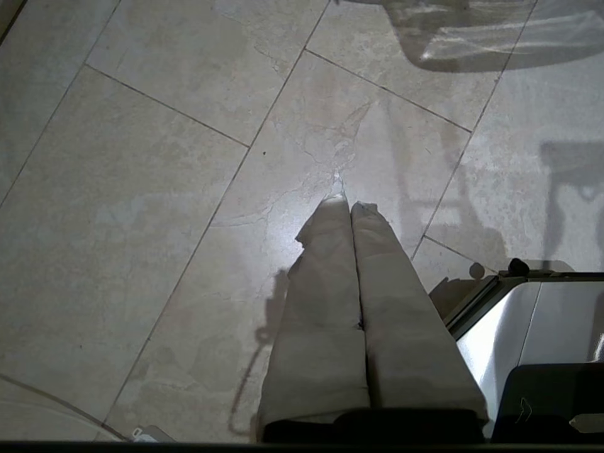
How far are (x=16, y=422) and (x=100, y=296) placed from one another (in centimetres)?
25.4

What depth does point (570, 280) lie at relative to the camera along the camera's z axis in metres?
0.450

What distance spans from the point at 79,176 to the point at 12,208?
5.04 inches

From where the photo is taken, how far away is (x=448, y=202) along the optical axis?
712 mm

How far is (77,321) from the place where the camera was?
70.6 cm

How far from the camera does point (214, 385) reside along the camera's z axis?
0.693 meters

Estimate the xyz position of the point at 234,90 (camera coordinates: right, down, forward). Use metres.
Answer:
(-0.121, -0.243, 0.735)

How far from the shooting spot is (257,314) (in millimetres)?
701

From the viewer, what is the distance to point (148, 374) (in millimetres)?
696

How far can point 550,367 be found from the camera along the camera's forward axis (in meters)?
0.438

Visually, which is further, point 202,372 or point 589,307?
point 202,372

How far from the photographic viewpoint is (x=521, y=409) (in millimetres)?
438

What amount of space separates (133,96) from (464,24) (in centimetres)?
61.1

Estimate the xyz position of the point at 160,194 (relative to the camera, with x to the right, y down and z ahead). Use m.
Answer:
(-0.248, -0.055, 0.719)

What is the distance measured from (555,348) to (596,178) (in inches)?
16.75

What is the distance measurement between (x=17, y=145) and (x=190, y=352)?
47.4cm

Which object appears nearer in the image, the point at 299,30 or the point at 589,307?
the point at 589,307

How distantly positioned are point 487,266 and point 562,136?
10.68 inches

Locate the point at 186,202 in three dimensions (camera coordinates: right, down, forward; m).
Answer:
(-0.202, -0.042, 0.718)

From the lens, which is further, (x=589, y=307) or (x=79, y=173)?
(x=79, y=173)

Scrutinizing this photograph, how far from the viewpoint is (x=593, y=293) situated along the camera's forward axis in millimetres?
447
